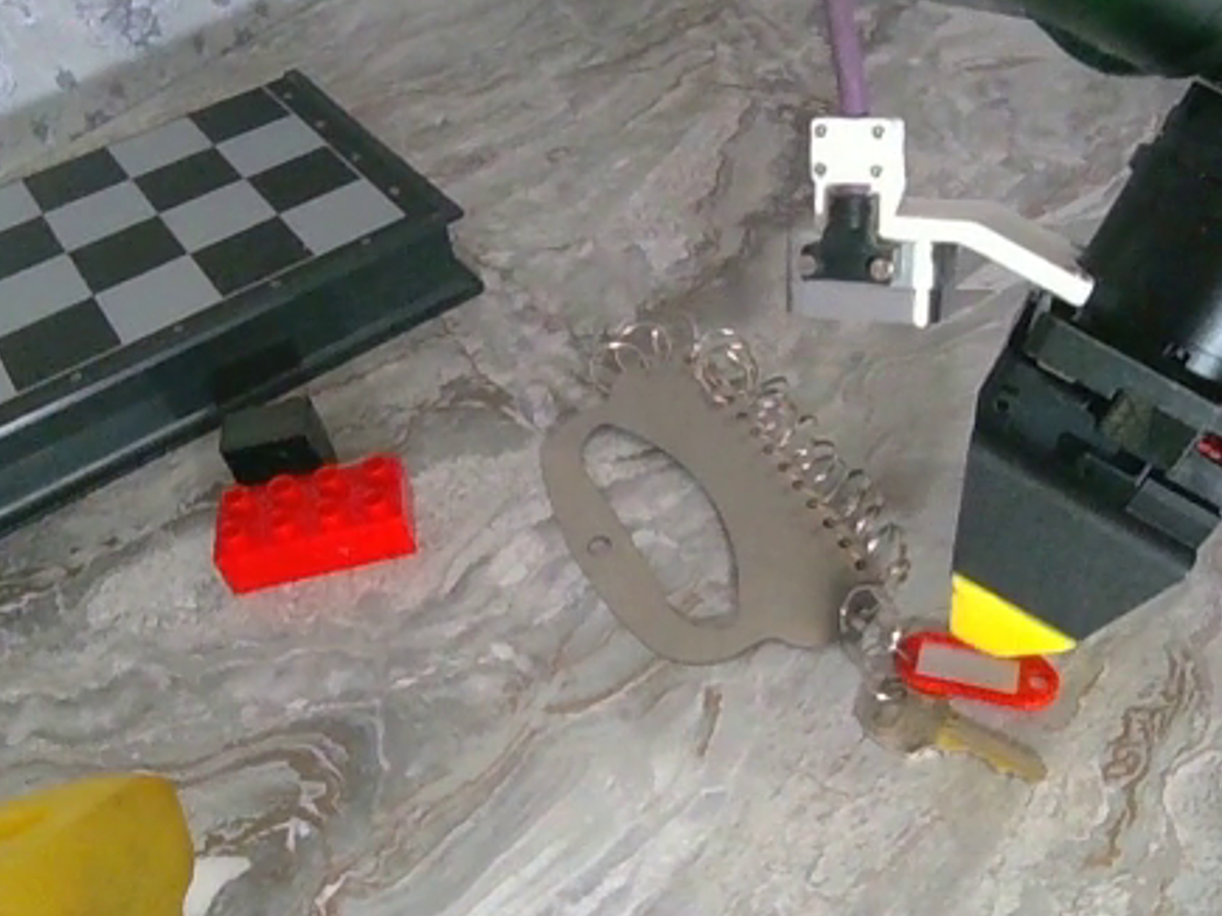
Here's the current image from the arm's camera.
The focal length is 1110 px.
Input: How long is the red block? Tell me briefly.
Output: At its longest, the red block measures roughly 2.5 inches.
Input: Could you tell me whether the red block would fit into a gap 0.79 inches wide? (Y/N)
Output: N.
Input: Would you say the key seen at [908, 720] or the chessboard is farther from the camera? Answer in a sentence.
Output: Checking the key seen at [908, 720] against the chessboard, the farther from the camera turns out to be the chessboard.
